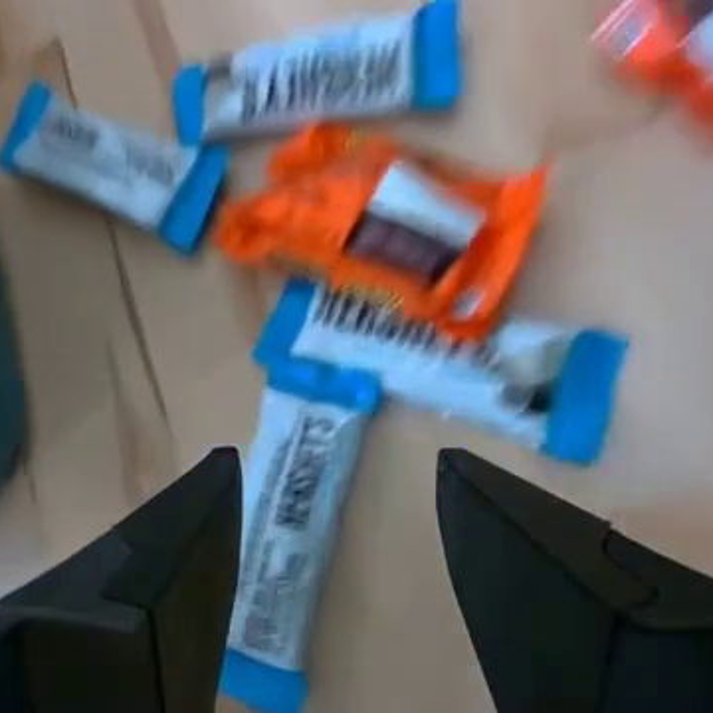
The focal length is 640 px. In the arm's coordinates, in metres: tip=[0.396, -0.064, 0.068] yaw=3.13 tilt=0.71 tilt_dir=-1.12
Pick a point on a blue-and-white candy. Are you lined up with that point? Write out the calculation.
Blue-and-white candy: pixel (294, 519)
Going straight down, the gripper lands at: (413, 499)
Gap right in the picture ≈ -0.029 m
Gap up in the picture ≈ -0.005 m
Picture right, in the arm's axes = (cos(yaw), sin(yaw)) = (cos(3.13), sin(3.13)) = (-1.000, 0.012)
Picture up, in the arm's axes = (-sin(yaw), cos(yaw)) = (-0.012, -1.000)
Move = gap right × picture right + gap up × picture up = -0.029 × (-1.000, 0.012) + (-0.005) × (-0.012, -1.000) = (0.029, 0.005) m
Goal = tip + move = (0.396, -0.064) + (0.029, 0.005) = (0.425, -0.059) m
Length of the move = √(0.029² + 0.005²) = 0.029 m
Lined up (within 0.02 m)? 0.029 ≥ 0.02, so no
